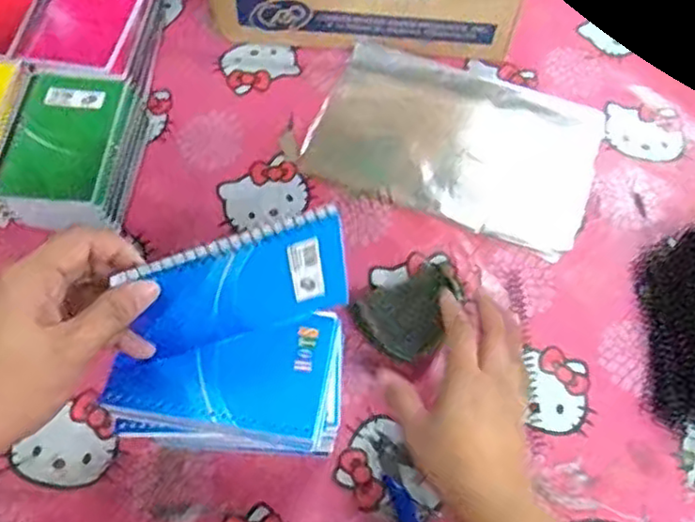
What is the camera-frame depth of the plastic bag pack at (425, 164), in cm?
65.4
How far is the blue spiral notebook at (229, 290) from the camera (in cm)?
40.1
